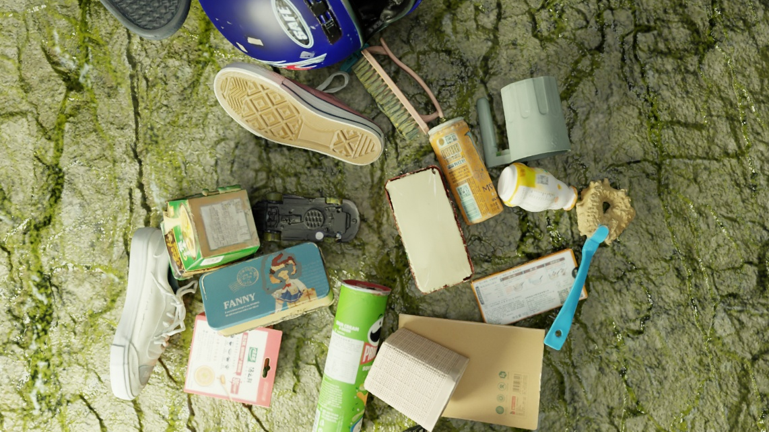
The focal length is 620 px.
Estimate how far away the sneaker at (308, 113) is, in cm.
86.0
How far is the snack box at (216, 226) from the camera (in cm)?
83.4
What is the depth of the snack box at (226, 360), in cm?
89.2
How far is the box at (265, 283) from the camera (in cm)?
85.8
